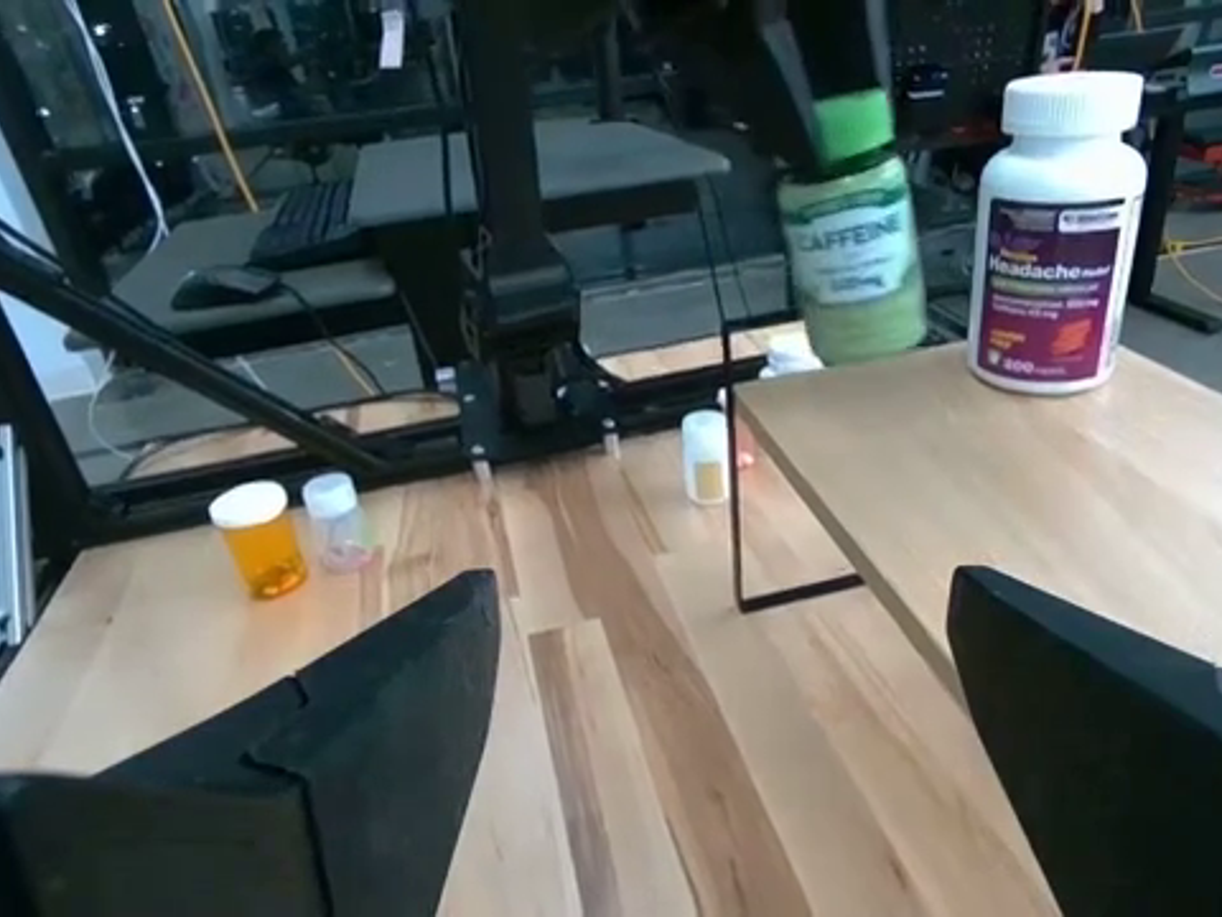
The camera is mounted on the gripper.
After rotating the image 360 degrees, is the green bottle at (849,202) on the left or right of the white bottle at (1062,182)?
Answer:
left
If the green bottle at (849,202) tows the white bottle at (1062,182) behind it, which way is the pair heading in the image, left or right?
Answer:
left
